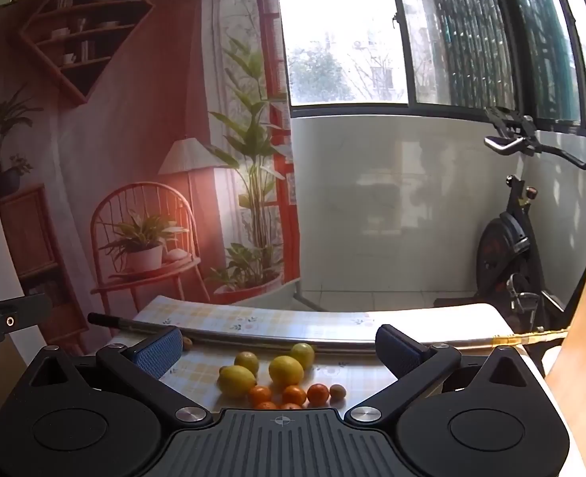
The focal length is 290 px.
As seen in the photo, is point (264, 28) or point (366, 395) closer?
point (366, 395)

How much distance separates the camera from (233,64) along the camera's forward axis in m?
1.047

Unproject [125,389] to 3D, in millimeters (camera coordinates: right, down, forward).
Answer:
(-46, 41, 64)

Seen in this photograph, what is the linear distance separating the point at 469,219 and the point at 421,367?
1.659 metres

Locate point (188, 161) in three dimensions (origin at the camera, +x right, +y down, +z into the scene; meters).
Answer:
(-0.390, -0.292, 1.046)

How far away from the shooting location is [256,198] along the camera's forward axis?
1.260 metres

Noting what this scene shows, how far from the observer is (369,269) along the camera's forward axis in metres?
1.638

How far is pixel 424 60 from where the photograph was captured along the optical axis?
1.341 metres

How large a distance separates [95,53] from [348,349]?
1191 millimetres

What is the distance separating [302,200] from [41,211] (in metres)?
1.224

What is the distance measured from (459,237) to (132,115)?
166.1 cm

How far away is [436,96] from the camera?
1399 mm

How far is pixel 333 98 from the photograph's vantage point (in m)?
1.523

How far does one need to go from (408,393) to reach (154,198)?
1097mm

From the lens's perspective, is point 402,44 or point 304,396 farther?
point 402,44

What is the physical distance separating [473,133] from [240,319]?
56.83 inches

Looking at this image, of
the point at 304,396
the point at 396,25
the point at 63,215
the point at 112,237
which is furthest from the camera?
the point at 396,25

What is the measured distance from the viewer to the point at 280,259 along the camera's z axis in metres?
1.398

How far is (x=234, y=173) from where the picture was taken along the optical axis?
1173 mm

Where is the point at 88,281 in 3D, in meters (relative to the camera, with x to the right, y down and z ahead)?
(-0.757, 0.150, 0.910)

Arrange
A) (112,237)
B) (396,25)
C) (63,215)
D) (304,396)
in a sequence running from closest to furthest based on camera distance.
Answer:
(304,396) < (63,215) < (112,237) < (396,25)

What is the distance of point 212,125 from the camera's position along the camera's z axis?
41.95 inches

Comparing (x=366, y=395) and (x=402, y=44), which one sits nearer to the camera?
(x=366, y=395)
